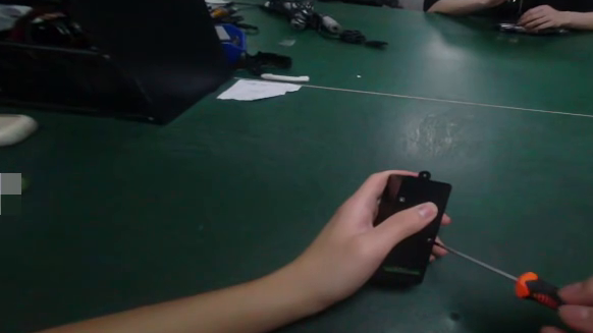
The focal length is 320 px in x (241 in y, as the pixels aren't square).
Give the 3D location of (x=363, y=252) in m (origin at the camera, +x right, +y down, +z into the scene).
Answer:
(0.046, 0.077, 0.225)

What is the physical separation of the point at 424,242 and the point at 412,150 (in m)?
0.19

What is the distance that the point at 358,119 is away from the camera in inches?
18.02

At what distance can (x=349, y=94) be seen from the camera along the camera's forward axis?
0.52 m

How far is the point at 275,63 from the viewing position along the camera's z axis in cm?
60.6

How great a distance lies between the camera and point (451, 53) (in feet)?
2.00

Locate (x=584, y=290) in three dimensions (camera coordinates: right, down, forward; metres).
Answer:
(0.131, 0.080, 0.128)

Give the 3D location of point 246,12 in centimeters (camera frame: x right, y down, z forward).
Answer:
(-12.2, -51.3, 83.7)

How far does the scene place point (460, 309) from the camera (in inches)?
9.84

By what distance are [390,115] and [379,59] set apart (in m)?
0.24

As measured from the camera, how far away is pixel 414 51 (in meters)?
0.63

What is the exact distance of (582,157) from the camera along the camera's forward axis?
325mm

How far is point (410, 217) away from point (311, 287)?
86 mm

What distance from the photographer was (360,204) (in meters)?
0.26

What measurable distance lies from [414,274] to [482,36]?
0.82 m

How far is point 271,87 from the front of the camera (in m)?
0.56
